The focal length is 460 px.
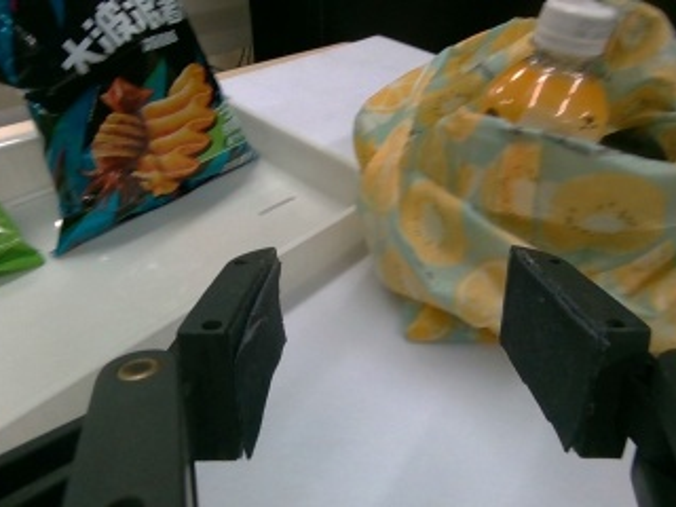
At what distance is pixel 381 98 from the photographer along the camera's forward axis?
0.916 feet

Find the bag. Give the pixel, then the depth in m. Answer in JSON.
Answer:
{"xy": [579, 212], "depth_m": 0.194}

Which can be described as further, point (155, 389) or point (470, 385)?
point (470, 385)

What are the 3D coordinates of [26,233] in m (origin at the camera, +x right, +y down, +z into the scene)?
(-0.201, -0.013, 0.296)

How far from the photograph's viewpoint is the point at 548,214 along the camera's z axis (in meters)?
0.200

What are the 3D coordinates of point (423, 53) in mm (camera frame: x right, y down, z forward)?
(123, -286, 649)

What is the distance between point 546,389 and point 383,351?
17.5cm

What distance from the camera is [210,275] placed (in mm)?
281

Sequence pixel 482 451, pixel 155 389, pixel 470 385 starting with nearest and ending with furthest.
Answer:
pixel 155 389 < pixel 482 451 < pixel 470 385

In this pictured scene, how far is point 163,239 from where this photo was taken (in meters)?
0.303

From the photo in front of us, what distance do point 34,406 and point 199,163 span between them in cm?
18.6

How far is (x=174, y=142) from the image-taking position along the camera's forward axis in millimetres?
289

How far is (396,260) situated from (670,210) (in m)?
0.120

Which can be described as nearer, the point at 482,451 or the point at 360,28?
the point at 482,451

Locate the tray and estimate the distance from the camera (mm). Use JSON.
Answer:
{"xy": [60, 307], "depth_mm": 254}

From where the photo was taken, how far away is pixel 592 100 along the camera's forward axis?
0.202 metres

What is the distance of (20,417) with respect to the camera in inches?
6.84

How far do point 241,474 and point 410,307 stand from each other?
0.124 meters

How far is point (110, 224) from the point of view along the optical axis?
294 millimetres
